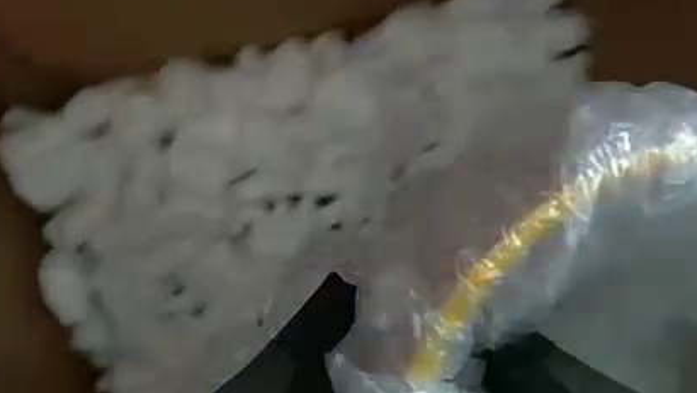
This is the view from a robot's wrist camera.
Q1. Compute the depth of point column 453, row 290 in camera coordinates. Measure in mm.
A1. approx. 69 mm

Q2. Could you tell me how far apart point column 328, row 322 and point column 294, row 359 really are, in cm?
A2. approx. 1.3 cm

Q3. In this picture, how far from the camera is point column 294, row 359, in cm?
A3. approx. 6.8 cm

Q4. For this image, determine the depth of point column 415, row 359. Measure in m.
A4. approx. 0.065 m

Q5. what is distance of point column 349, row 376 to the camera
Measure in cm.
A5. approx. 6.6 cm

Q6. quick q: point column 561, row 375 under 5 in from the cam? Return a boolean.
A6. true

